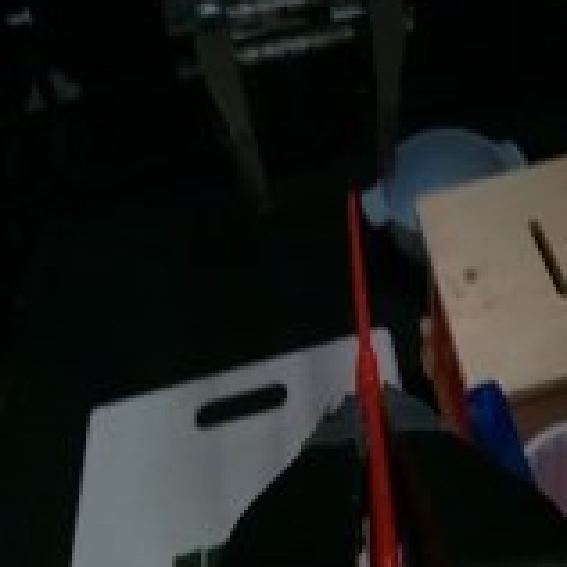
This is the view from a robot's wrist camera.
(1) Between point [522, 191] and point [73, 432], which is nearer the lens? Reply in plain English.
Solution: Point [522, 191].
(2) From where the camera sits, does point [62, 281] lie nearer than point [138, 532]?
Solution: No.
(3) How long would a straight line from point [52, 436] to point [62, 281] be? Reply in plain English.
Solution: It comes to 181 mm.
(4) need distance point [73, 432] to point [195, 497]
Reply in plain English.
Solution: Approximately 147 mm.
(5) In this picture, how far from the camera is point [120, 274]? Reply in plain English.
Solution: Its depth is about 672 mm.
(6) At what distance from the camera does point [52, 436] appear? Reply in plain English.
Solution: Looks like 549 mm.
(7) How far is point [195, 497] from me, looking through this camera? Reply in plain English.
Solution: I'd estimate 471 mm.
